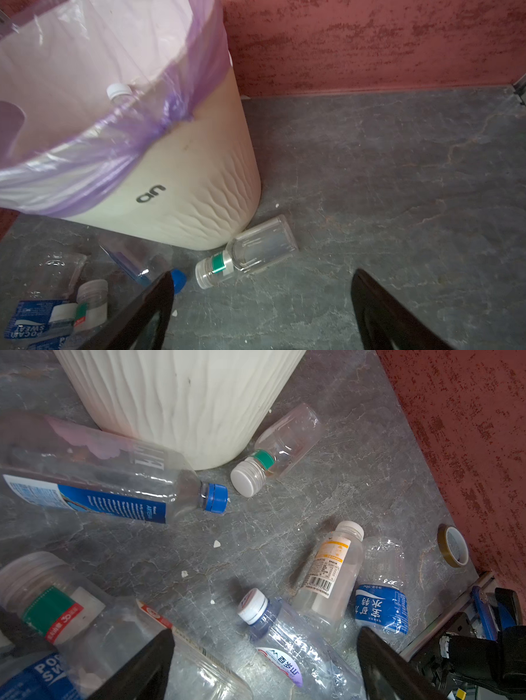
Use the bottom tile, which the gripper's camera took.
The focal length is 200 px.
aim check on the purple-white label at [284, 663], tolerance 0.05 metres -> No
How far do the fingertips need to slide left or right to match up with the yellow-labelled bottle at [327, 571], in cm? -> Right by 7.9 centimetres
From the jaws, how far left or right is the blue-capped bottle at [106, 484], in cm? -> Left by 12.7 centimetres
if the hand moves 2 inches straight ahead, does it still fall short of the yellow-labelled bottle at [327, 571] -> Yes
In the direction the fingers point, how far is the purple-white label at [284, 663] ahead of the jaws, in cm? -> 5.7 centimetres
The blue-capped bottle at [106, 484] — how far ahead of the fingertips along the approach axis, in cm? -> 9.9 centimetres
